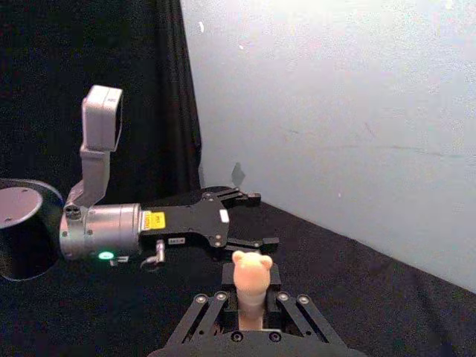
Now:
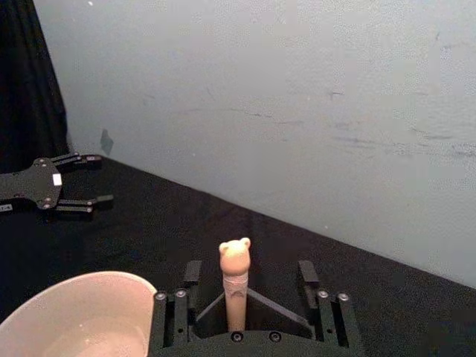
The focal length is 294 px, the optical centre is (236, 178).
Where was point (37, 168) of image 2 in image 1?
[205, 202]
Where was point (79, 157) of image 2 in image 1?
[239, 193]
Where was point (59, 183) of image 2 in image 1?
[227, 220]
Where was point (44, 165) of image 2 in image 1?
[211, 199]
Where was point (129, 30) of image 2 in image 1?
[278, 68]
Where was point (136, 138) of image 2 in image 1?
[270, 173]
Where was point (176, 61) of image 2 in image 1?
[329, 96]
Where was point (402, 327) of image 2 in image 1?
out of view
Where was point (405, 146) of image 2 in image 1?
out of view
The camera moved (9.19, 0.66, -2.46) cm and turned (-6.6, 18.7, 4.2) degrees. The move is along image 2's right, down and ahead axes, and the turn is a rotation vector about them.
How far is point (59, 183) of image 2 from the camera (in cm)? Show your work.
In image 1: (227, 220)
Lens distortion: small
With the camera's turn undone = (227, 220) rotated by (6.6, -18.7, -4.2) degrees = (129, 191)
Parallax in x = 129 - 59 = 70 px
Pixels from centre = 129 - 236 = -107 px
Depth = (focal length · move right - pixels from centre · move ahead) / parallax = (294 · 9.19 - (-107) · (-2.46)) / 70 = (2701.86 - 263.22) / 70 = 2438.64 / 70 = 34.8 cm
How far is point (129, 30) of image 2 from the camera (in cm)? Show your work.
In image 1: (278, 68)
Lens distortion: small
With the camera's turn undone = (278, 68) rotated by (6.6, -18.7, -4.2) degrees = (171, 26)
Parallax in x = 171 - 129 = 42 px
Pixels from centre = 171 - 236 = -65 px
Depth = (focal length · move right - pixels from centre · move ahead) / parallax = (294 · 9.19 - (-65) · (-2.46)) / 42 = (2701.86 - 159.9) / 42 = 2541.96 / 42 = 60.5 cm
